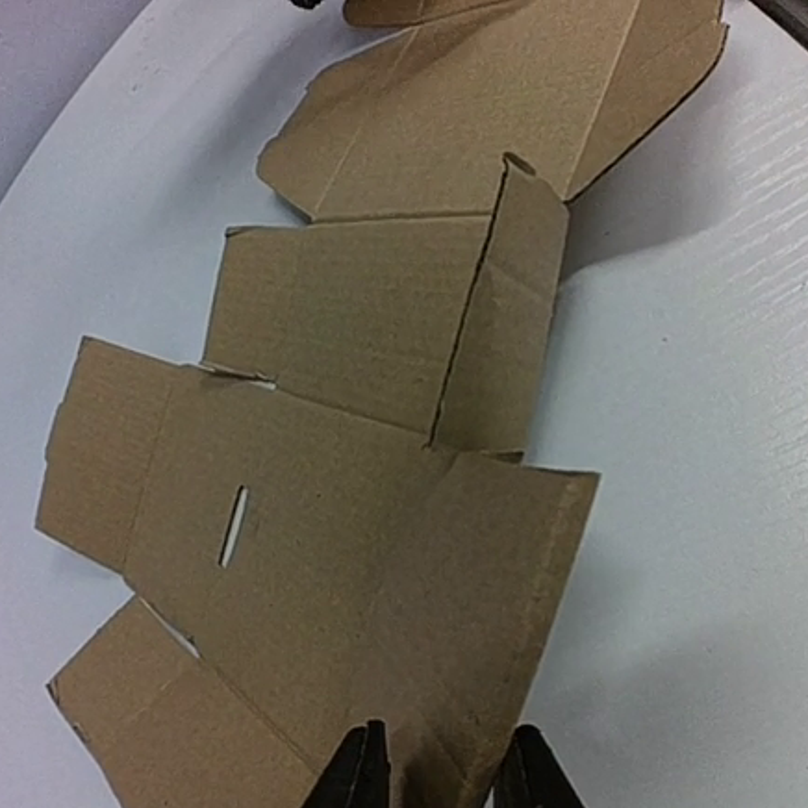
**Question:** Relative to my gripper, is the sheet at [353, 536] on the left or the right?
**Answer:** left

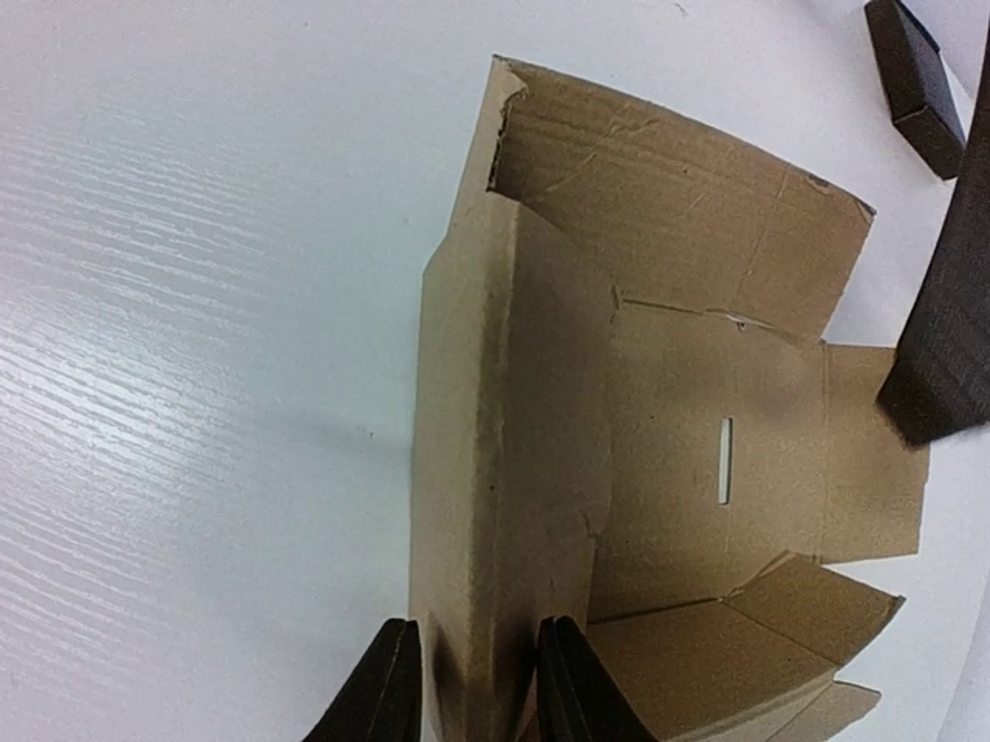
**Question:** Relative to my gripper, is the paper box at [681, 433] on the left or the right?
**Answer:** right

